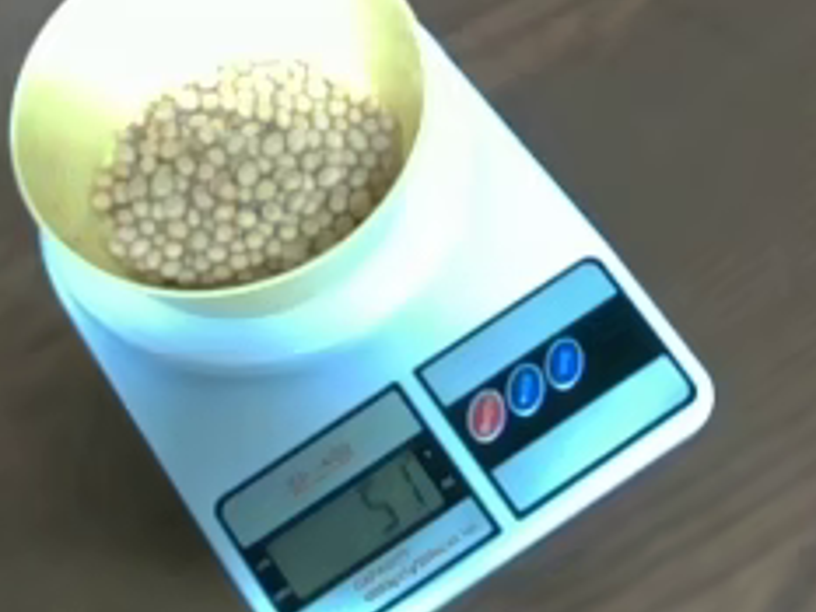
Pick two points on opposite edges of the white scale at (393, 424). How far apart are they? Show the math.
Actual size ≈ 14.9 cm
Edges: (170, 474), (572, 206)
Size in the image = √((572 − 170)² + (474 − 206)²) = 483 px
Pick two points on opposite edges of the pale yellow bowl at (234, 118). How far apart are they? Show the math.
Actual size ≈ 11.7 cm
Edges: (12, 118), (422, 118)
Size in the image = 422 − 12 = 410 px
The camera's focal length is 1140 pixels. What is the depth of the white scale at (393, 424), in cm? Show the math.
Distance = focal length × actual size ÷ size in the image = 1140 × 14.9 ÷ 483 = 35.2 cm
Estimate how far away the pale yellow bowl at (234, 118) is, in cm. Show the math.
Distance = focal length × actual size ÷ size in the image = 1140 × 11.7 ÷ 410 = 32.5 cm
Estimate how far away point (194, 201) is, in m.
0.338
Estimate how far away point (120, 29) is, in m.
0.344
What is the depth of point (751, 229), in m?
0.371
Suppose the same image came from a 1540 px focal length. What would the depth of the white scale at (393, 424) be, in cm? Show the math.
Distance = focal length × actual size ÷ size in the image = 1540 × 14.9 ÷ 483 = 47.5 cm
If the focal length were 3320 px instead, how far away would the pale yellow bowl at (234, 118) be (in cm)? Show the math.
Distance = focal length × actual size ÷ size in the image = 3320 × 11.7 ÷ 410 = 94.7 cm
